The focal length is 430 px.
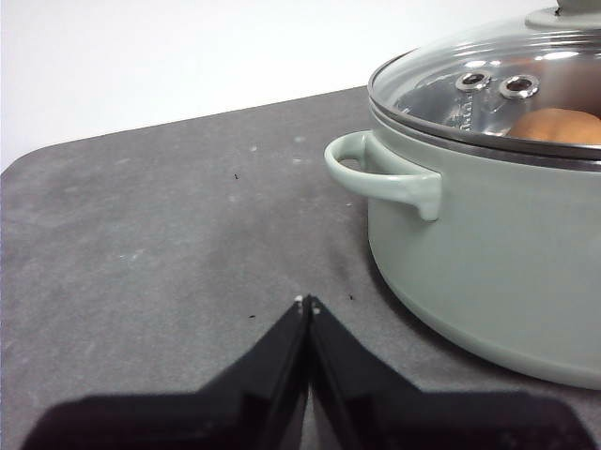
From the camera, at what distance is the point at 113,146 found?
0.667m

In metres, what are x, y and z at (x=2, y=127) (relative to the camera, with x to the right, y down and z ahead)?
(-0.495, -0.161, 0.692)

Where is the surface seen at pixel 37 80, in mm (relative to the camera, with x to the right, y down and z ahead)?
(-425, -229, 671)

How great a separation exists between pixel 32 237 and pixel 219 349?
29.4 centimetres

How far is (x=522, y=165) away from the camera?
0.547 feet

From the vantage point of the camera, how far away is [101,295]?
35.1 centimetres

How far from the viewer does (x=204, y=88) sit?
722 millimetres

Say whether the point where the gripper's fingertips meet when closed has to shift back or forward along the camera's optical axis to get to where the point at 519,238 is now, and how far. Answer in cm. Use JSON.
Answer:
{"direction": "forward", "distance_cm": 4.8}

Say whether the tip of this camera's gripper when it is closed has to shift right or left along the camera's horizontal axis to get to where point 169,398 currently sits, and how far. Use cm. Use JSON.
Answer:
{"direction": "left", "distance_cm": 1.8}

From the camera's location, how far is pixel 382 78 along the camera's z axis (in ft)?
0.874

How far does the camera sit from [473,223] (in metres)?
0.192

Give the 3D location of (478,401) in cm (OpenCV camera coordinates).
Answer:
(2.2, 2.3, 5.6)

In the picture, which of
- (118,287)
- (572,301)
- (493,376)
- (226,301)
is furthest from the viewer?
(118,287)

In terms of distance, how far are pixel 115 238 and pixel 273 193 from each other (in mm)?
165

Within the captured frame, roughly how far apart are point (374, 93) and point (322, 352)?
0.186 metres

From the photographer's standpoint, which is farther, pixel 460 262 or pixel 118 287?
pixel 118 287

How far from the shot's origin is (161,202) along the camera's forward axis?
1.567 ft

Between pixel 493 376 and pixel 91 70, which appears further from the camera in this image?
pixel 91 70

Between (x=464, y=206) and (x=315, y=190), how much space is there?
27.1cm

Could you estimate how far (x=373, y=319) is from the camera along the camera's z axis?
288 millimetres

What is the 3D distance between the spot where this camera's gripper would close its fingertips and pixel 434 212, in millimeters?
99

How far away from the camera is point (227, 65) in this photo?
0.711 metres

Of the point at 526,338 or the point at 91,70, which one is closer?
the point at 526,338

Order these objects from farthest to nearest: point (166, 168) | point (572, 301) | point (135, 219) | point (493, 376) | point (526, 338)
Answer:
point (166, 168), point (135, 219), point (493, 376), point (526, 338), point (572, 301)

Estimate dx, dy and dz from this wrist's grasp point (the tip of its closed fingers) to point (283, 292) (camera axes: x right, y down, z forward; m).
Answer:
(-0.019, 0.024, 0.190)

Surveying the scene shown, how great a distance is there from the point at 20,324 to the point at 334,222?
26.9 centimetres

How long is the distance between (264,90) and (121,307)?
51.1cm
